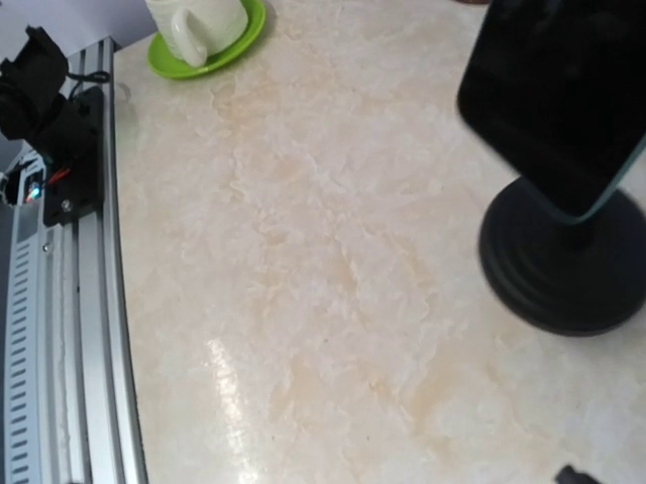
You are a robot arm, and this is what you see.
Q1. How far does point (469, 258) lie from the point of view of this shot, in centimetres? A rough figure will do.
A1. The camera is 36 cm from point (469, 258).

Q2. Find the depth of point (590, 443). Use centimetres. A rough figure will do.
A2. Estimated at 28 cm.

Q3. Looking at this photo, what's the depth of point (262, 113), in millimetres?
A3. 496 mm or so.

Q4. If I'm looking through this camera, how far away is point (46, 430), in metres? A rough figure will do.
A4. It's 0.38 m away.

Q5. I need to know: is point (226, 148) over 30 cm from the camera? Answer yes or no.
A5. yes

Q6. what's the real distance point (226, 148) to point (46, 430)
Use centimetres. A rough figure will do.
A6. Best guess: 30 cm.

